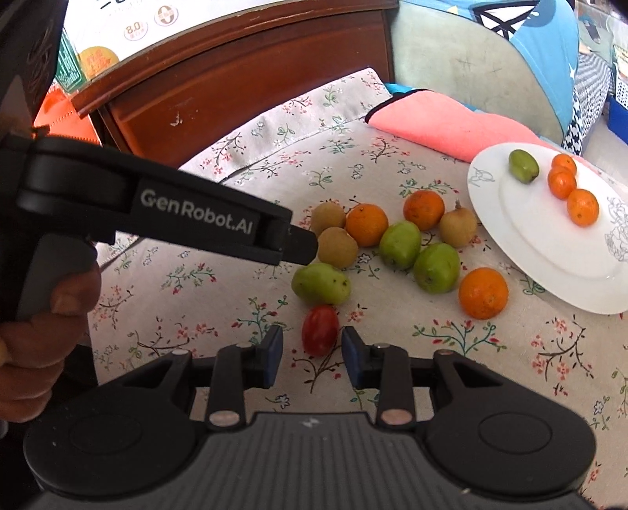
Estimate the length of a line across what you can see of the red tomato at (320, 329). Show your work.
Actual size ≈ 3.0 cm
Edges: (320, 305), (320, 357)
Size in pixels = 357 - 305 = 52 px
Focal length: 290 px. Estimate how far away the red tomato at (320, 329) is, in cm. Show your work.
Distance = focal length · actual size / size in pixels = 290 · 3.0 / 52 = 16.7 cm
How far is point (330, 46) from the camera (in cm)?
33.7
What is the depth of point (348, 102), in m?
0.369
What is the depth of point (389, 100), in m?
0.296
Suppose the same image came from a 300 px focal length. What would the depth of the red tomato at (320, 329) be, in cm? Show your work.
Distance = focal length · actual size / size in pixels = 300 · 3.0 / 52 = 17.3 cm
